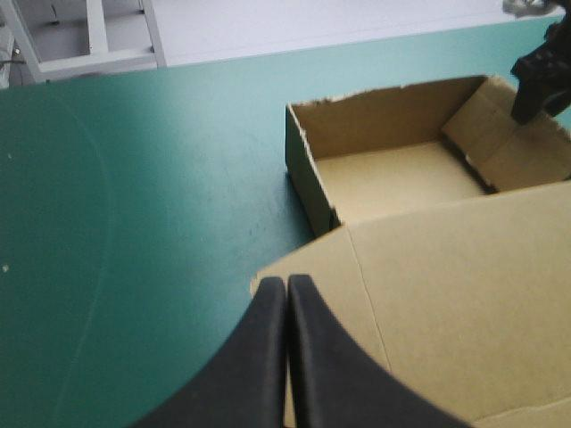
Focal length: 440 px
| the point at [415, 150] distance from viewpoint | 0.620 metres. |
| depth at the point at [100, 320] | 0.428 metres. |
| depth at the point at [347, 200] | 0.549 metres. |
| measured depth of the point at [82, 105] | 0.683 metres. |
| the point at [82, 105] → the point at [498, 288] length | 0.627 metres. |
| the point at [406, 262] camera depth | 0.292 metres. |
